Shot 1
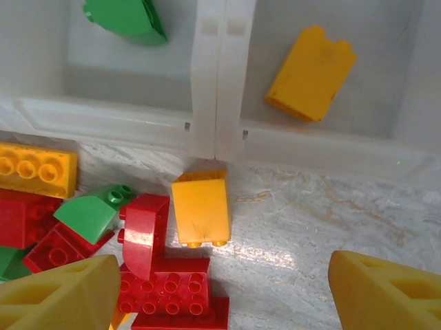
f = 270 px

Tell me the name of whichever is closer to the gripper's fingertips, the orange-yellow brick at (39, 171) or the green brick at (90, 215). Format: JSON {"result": "green brick"}
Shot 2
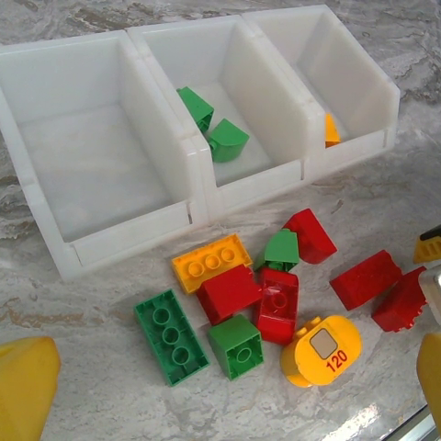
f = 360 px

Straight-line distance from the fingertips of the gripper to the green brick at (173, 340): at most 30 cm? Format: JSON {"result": true}
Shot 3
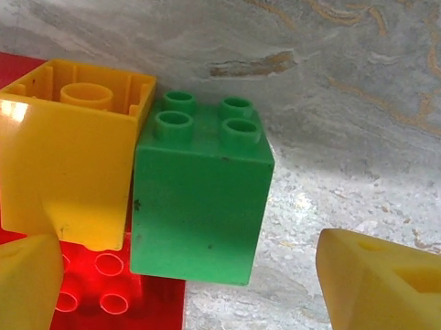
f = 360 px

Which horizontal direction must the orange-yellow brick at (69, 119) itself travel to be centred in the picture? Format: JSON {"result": "right"}
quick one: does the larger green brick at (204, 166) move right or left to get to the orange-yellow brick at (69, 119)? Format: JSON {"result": "left"}
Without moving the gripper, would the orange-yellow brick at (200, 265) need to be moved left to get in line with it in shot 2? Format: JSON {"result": false}
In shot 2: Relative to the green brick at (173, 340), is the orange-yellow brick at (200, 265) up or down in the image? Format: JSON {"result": "up"}
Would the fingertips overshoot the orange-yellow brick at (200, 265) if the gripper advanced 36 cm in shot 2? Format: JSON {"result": true}
